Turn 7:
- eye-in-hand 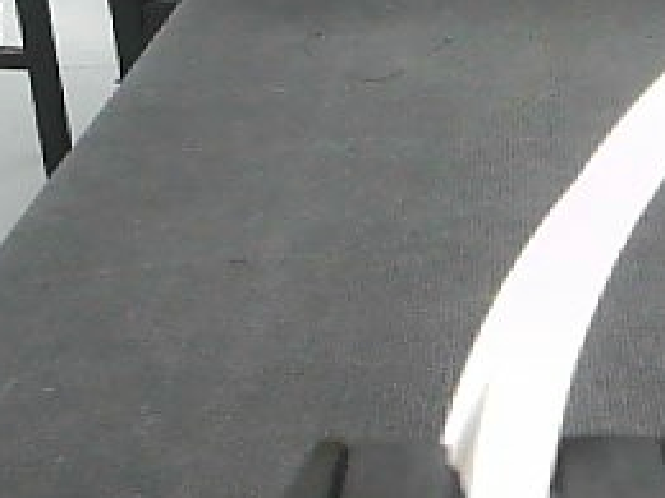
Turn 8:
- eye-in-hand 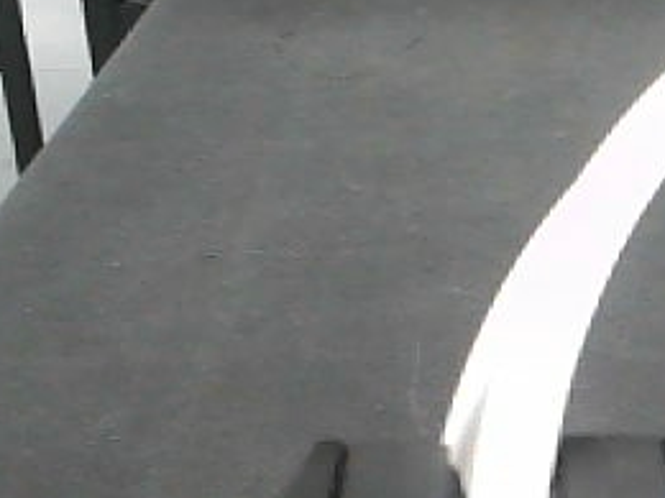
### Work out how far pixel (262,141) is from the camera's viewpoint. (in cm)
75.8 cm.

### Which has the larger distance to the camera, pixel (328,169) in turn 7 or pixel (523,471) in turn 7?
Pixel (328,169) in turn 7.

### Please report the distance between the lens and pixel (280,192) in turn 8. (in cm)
69.9 cm.

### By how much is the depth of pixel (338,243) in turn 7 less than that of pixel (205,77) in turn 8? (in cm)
20.7 cm.

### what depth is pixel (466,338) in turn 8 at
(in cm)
56.0 cm.

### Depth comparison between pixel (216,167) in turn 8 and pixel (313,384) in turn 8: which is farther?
Pixel (216,167) in turn 8.

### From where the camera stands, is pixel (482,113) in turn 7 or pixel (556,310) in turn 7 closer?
Pixel (556,310) in turn 7.

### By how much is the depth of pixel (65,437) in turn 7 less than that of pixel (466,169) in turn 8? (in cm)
18.5 cm.

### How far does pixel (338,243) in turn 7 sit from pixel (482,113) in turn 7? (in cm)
17.4 cm.

